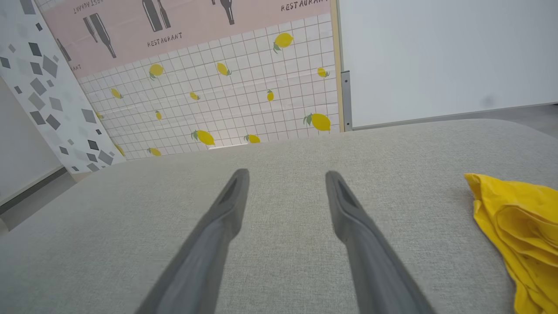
**Question:** At what distance from the camera does the surface at (50, 89) appear? Measure in inches. Return JSON.
**Answer:** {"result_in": 43.5}

**Question:** Depth to the surface at (321, 243), please. Measure in inches. Return JSON.
**Answer:** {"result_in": 9.1}

**Question:** Distance between the surface at (321, 243) and the pink panel @ (196, 26) please
Measure in inches. Return JSON.
**Answer:** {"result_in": 37.6}

**Question:** The pink panel @ (196, 26) is it farther from camera than the surface at (152, 223)? Return JSON.
**Answer:** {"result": true}

**Question:** Say whether the surface at (317, 279) sits closer to the lens than the surface at (473, 145) does. Return JSON.
**Answer:** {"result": true}

**Question:** Could you work out the distance between the surface at (473, 145) and the surface at (50, 89)? Measure in inches. Return JSON.
**Answer:** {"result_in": 69.0}

**Question:** i need the depth for the surface at (124, 119)
Measure in inches. Return JSON.
**Answer:** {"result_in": 44.5}

**Question:** Find the depth of the surface at (166, 87). Measure in inches. Return JSON.
**Answer:** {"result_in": 39.6}

